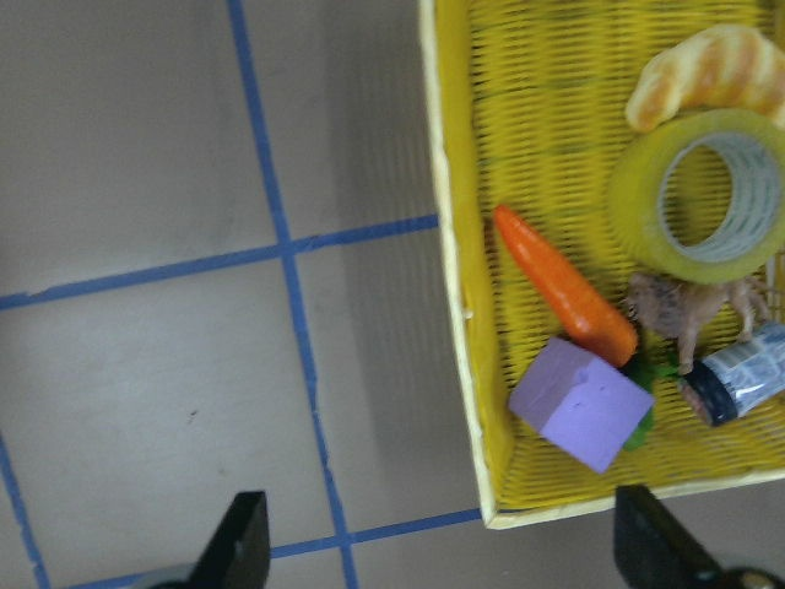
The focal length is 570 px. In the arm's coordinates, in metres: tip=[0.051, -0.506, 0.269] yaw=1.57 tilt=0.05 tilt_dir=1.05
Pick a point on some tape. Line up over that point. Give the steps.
Tape: at (751, 146)
Going straight down, the gripper lands at: (397, 327)
Gap right in the image: about 0.229 m
Gap up in the image: about 0.120 m
Image right, in the arm's axes = (cos(yaw), sin(yaw)) = (cos(1.57), sin(1.57)) = (0.001, 1.000)
Image up, in the arm's axes = (-sin(yaw), cos(yaw)) = (-1.000, 0.001)
Move = gap right * image right + gap up * image up = 0.229 * (0.001, 1.000) + 0.120 * (-1.000, 0.001) = (-0.120, 0.229) m
Goal = tip + move = (0.051, -0.506) + (-0.120, 0.229) = (-0.069, -0.277) m
Length of the move = sqrt((-0.120)^2 + 0.229^2) = 0.259 m
Lined up already (within 0.02 m)? 0.259 >= 0.02, so no
